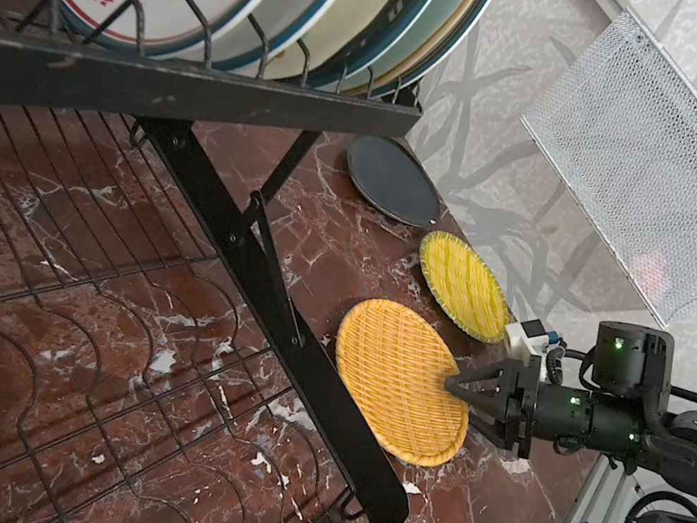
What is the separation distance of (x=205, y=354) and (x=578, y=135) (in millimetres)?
609

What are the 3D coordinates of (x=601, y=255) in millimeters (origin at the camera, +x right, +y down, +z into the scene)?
(411, -8, 714)

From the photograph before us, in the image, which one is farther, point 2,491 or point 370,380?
point 370,380

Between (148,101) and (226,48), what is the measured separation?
46 mm

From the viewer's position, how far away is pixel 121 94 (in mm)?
153

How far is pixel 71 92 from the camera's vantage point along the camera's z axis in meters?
0.144

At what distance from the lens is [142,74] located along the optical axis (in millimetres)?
151

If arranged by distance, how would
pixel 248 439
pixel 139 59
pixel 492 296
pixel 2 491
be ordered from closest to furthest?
pixel 139 59
pixel 2 491
pixel 248 439
pixel 492 296

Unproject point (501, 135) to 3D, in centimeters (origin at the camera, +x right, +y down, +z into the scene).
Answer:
(27.1, -20.2, 81.2)

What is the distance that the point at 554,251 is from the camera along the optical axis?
766 millimetres

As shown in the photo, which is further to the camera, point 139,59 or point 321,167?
point 321,167

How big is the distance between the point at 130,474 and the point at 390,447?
219mm

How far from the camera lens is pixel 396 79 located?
0.247 m

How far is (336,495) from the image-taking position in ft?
1.280

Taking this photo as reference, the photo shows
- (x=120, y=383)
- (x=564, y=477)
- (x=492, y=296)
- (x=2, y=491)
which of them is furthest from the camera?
(x=492, y=296)

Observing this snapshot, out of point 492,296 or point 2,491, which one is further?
point 492,296

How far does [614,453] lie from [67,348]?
476 mm

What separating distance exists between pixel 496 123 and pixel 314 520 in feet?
2.223

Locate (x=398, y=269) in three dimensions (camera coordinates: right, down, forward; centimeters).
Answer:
(7.1, 1.2, 63.2)

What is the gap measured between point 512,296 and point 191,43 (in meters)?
0.741

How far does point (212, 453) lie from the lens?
0.355 meters

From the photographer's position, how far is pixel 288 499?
366 mm

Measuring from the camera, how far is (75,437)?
315 mm
